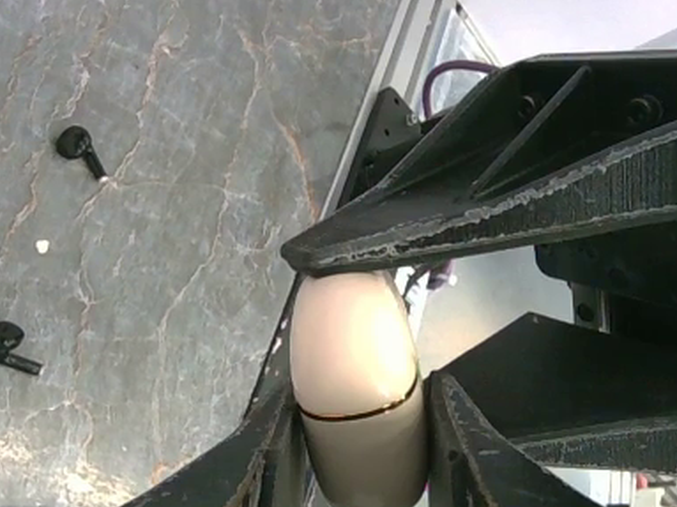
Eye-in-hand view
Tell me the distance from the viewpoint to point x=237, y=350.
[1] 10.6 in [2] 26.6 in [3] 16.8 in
3
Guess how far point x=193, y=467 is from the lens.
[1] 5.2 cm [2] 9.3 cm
2
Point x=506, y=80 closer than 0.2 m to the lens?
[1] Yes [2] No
1
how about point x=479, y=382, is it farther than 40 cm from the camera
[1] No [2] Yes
1
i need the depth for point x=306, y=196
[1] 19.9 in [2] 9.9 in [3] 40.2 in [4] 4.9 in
1
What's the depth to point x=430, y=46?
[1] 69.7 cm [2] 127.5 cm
1
